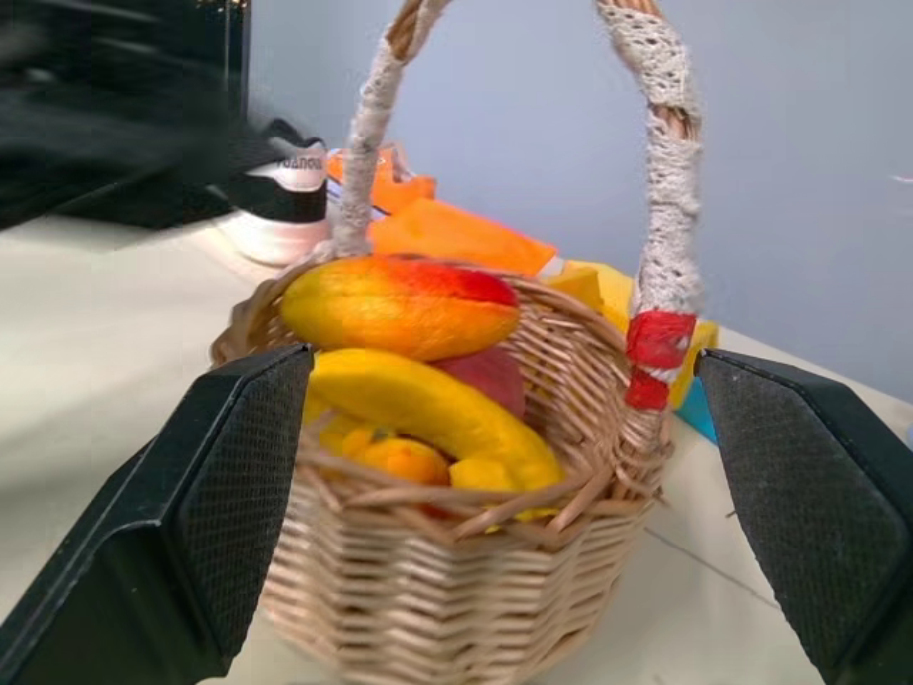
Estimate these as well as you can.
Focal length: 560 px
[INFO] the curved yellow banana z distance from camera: 26 centimetres
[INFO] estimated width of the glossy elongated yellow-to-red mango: 4 centimetres
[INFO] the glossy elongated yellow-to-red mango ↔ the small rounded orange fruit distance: 7 centimetres
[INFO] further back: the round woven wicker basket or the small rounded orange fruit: the small rounded orange fruit
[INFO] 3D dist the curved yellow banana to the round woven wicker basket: 9 centimetres
